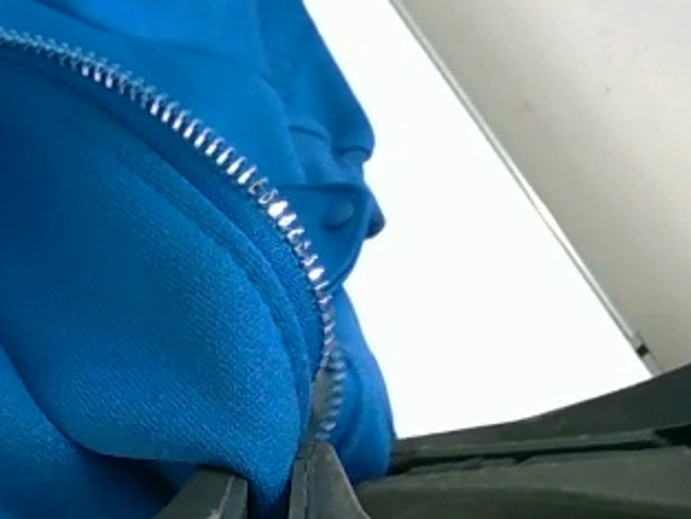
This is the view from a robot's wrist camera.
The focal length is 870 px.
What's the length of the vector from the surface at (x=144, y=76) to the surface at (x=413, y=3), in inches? 18.3 inches.
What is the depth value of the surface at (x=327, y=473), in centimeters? 12.2 centimeters.
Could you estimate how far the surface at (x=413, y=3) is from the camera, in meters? 0.845 meters.
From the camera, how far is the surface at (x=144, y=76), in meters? 0.435 meters.
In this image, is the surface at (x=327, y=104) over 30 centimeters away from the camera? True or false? True.
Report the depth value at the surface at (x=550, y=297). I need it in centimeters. 65.0 centimeters.
